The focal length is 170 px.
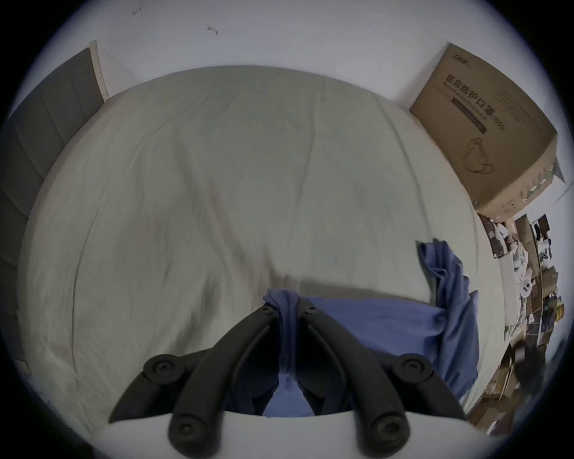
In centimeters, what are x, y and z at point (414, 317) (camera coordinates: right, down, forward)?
(15.3, 10.5, 14.9)

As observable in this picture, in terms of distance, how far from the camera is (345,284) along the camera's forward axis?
15.8 centimetres

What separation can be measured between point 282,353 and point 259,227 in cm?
11.5

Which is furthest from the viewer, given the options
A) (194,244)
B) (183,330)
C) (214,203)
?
(214,203)

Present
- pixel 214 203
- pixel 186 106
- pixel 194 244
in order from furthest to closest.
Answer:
pixel 186 106
pixel 214 203
pixel 194 244

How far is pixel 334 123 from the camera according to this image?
0.282 meters

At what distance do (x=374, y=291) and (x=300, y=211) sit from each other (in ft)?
0.392

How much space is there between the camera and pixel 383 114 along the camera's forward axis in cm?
39.0

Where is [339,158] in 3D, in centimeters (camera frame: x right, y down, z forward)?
(7.8, -10.8, 23.4)

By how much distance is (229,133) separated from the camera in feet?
0.722

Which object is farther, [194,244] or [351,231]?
[351,231]

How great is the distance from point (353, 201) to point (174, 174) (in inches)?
9.03

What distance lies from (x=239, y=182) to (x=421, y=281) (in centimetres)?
26.5

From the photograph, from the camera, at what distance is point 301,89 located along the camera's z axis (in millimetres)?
344

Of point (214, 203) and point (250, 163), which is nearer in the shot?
point (214, 203)

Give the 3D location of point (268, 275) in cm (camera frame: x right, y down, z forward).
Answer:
(-1.7, 4.1, 15.0)

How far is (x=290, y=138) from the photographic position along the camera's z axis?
0.770 feet

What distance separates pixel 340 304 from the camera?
0.488 ft

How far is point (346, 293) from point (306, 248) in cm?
6.1

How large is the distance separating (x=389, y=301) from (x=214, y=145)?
0.296 m

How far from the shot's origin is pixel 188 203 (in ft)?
0.537

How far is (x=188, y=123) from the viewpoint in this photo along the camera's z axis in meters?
0.221
